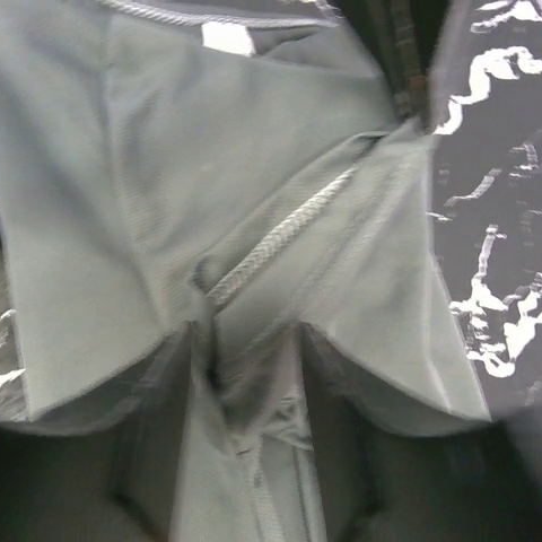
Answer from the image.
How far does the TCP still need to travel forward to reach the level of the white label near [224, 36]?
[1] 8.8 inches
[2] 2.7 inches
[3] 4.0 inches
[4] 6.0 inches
[4]
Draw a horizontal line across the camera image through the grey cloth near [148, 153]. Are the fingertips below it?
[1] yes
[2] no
[1]
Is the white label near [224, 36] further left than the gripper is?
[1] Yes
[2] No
[1]
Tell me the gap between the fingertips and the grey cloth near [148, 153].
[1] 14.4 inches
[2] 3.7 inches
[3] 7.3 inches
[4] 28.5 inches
[2]
